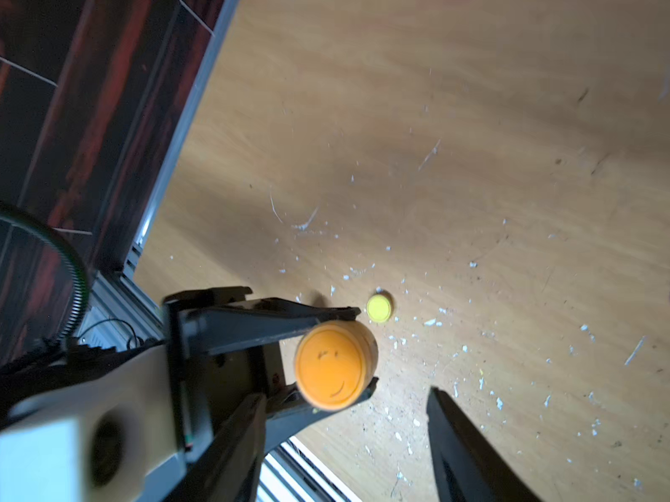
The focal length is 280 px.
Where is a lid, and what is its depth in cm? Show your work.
Location: (335, 365)
Edges: (294, 364), (366, 369)
Apparent size = √((366 - 294)² + (369 - 364)²) = 72 px
Real size ≈ 3.1 cm
Distance from the camera = focal length × real size / apparent size = 280 × 3.1 / 72 = 12.1 cm
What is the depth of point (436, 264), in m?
0.348
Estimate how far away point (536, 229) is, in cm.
31.0
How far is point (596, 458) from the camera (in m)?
0.275
